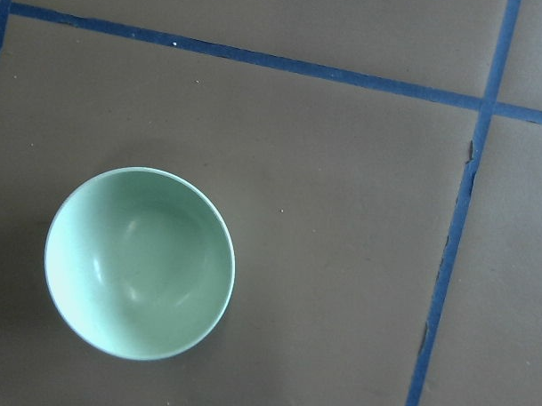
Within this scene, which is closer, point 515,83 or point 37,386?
point 515,83

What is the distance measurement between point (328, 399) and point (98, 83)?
321 millimetres

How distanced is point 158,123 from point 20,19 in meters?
0.14

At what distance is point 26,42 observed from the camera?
336 millimetres

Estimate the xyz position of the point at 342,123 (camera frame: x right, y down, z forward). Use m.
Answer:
(0.056, -0.063, 0.325)

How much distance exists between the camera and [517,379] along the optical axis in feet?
1.09

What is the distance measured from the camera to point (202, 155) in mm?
333

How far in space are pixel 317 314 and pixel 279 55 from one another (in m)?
0.21

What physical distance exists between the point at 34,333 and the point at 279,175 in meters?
0.25

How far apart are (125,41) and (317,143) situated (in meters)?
0.17

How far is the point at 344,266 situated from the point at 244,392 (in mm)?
135

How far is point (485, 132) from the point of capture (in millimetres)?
319

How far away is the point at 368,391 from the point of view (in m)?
0.34

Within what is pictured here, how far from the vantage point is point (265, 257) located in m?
0.34

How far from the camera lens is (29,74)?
33.7 centimetres

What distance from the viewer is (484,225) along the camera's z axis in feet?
1.06

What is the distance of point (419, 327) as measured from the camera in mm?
333

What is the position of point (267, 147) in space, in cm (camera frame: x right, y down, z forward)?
(-0.3, -4.5, 33.0)

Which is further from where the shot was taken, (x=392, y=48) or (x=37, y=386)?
(x=37, y=386)

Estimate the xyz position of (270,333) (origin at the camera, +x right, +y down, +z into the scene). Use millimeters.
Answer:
(-1, 108, 341)
